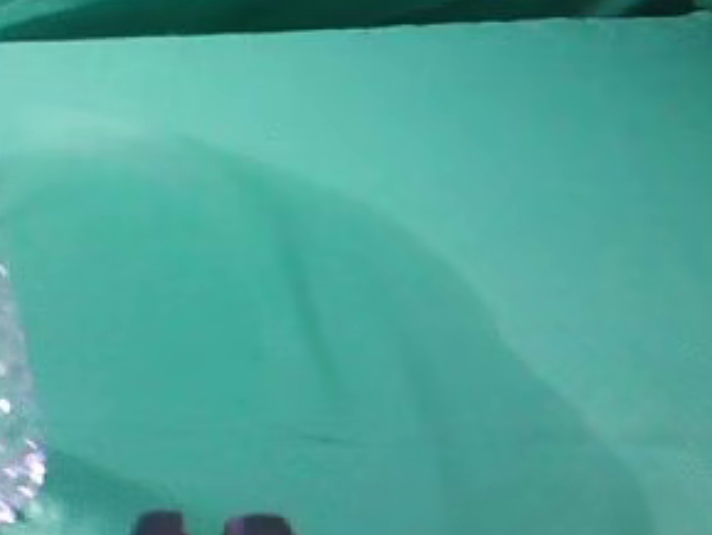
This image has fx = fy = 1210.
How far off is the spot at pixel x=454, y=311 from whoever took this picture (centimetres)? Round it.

48 centimeters

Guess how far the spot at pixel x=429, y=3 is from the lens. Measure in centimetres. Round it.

74 centimeters

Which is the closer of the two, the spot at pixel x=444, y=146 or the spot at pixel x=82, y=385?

The spot at pixel x=82, y=385

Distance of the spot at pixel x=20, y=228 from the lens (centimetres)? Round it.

54 centimeters

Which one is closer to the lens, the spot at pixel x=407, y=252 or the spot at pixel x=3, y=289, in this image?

The spot at pixel x=3, y=289

